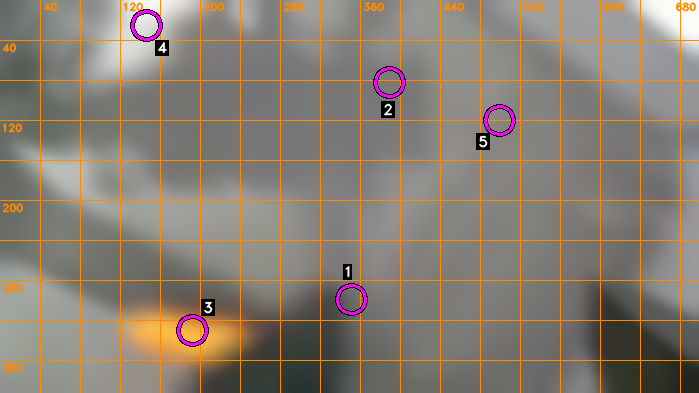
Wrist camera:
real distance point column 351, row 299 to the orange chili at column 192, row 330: 5 cm
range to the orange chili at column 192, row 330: 18 cm
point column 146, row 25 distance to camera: 18 cm
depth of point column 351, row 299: 21 cm
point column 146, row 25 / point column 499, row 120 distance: 10 cm
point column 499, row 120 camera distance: 20 cm
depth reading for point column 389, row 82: 19 cm
